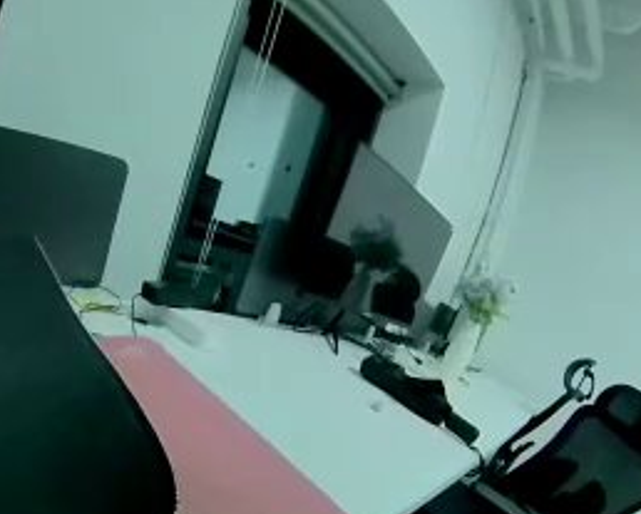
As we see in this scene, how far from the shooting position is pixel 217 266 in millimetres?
1265

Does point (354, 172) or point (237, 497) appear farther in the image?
point (354, 172)

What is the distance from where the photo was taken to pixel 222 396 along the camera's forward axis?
42.9 centimetres

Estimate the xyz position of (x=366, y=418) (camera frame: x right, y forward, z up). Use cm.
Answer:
(8.4, 58.4, -24.3)

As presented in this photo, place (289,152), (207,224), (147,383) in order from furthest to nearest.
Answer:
(289,152)
(207,224)
(147,383)

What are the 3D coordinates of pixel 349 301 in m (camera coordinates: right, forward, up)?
(0.078, 1.075, -0.117)

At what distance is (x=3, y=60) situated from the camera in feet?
1.908

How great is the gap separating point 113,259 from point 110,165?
1.141 ft

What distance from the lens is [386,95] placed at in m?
1.716

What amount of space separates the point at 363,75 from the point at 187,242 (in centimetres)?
97.1

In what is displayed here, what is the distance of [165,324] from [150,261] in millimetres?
394

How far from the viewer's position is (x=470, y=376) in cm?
194.3

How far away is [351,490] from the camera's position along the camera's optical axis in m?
0.343

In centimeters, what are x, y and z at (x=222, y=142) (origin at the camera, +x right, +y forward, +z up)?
(-28.4, 121.8, 36.9)

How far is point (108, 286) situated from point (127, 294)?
0.065 meters

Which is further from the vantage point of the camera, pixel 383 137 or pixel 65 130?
pixel 383 137

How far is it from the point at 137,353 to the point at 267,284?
554mm

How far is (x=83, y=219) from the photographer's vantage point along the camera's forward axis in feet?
1.893

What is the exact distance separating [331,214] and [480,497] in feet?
2.435

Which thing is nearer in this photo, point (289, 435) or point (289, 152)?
point (289, 435)

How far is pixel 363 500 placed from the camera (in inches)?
13.20

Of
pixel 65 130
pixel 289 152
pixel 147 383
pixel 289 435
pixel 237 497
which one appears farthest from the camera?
pixel 289 152

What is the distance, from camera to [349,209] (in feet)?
3.140
